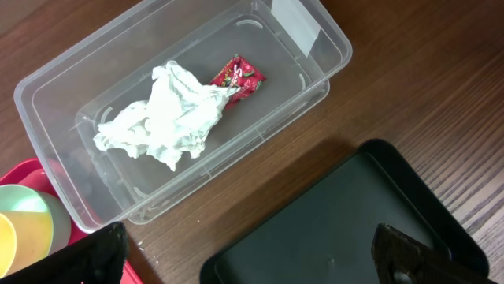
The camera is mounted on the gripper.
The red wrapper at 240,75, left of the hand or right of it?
left
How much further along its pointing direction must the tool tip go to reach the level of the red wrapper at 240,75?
26.9 centimetres
